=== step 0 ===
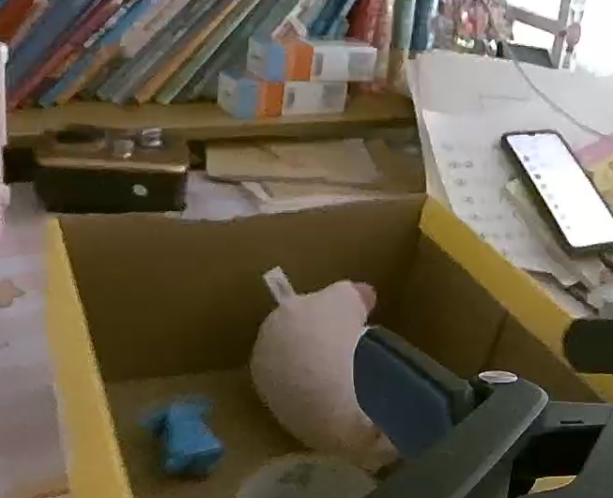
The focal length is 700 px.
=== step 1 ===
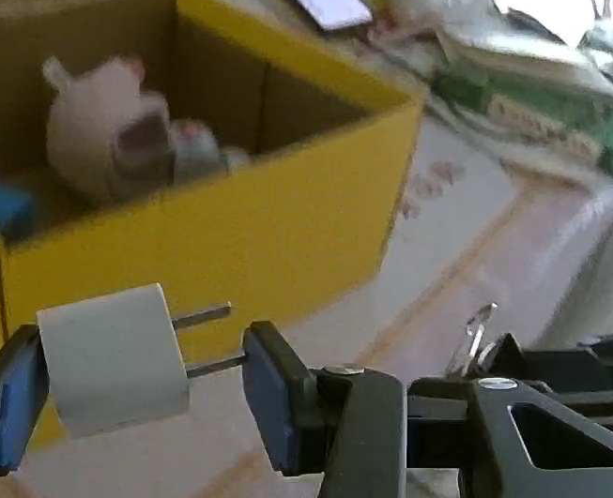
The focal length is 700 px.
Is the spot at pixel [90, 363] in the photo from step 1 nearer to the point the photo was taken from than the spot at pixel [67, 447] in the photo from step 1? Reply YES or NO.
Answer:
YES
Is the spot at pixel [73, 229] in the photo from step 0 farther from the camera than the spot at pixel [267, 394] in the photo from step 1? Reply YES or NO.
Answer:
YES
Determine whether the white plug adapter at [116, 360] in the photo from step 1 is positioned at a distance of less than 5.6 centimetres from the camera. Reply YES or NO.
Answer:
NO
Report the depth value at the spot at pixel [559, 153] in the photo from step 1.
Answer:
58.5 centimetres
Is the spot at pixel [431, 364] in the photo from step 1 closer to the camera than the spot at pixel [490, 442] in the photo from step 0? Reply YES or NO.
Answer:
NO
